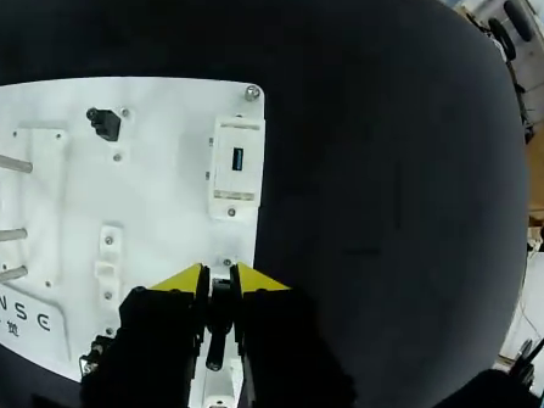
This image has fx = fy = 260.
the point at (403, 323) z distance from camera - 188 mm
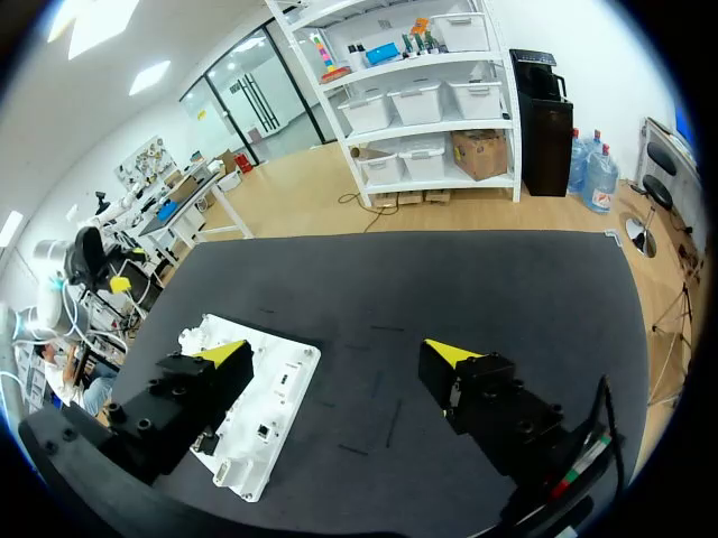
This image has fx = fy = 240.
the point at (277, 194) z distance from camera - 2460 mm
